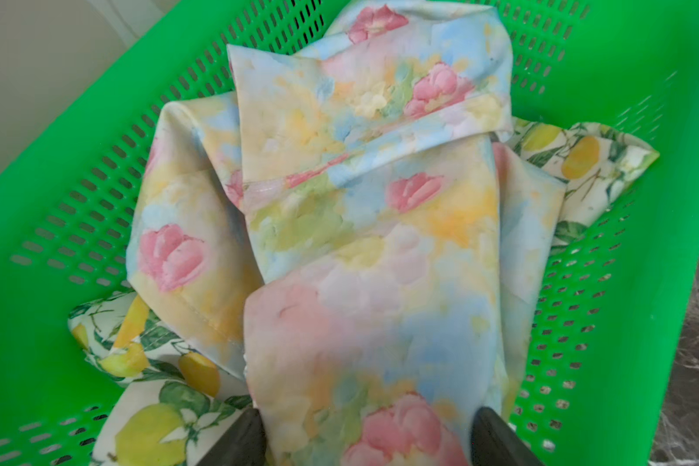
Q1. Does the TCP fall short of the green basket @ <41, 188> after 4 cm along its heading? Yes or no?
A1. yes

